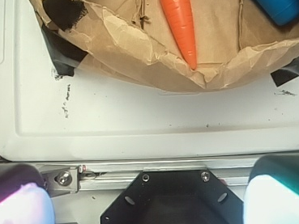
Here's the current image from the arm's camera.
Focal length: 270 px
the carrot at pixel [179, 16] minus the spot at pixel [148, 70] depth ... 0.090 meters
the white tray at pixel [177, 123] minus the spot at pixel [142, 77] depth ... 0.105 meters
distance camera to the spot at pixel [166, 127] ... 0.289 meters
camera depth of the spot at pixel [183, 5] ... 0.264 meters
